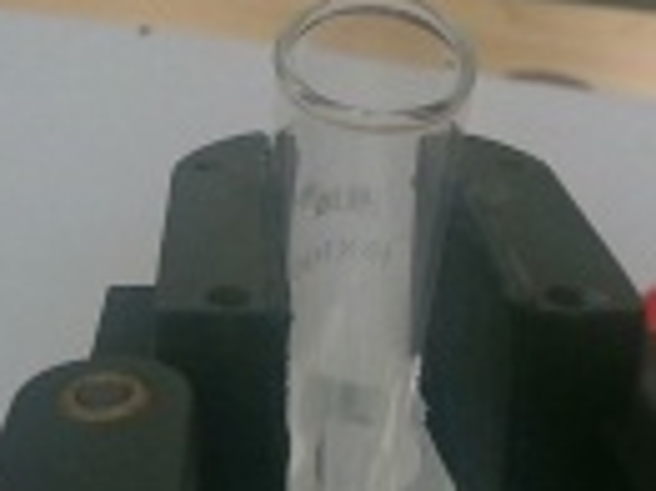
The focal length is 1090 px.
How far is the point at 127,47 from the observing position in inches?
16.07

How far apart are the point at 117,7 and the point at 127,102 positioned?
11.1cm

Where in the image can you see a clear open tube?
[363,293]

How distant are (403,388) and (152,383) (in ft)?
0.088

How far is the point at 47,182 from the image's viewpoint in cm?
34.5

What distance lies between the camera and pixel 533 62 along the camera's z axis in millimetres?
444

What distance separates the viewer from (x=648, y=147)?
14.32 inches

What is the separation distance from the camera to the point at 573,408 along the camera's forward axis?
0.251 ft

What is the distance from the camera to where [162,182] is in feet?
1.132

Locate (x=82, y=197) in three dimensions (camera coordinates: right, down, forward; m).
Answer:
(-0.077, -0.015, 0.339)

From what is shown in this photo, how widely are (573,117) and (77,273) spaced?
17.5 centimetres

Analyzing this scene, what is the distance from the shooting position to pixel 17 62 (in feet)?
1.310

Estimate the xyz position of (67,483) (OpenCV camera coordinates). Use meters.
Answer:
(-0.016, 0.014, 0.065)

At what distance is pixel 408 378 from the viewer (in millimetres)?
95
